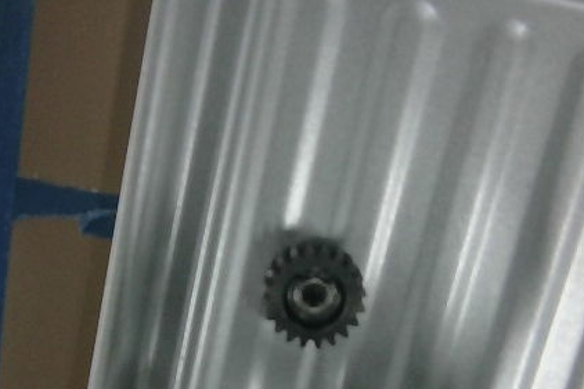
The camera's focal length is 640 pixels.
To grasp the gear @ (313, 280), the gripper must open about 20 millimeters.
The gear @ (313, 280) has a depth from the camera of 134 millimeters.
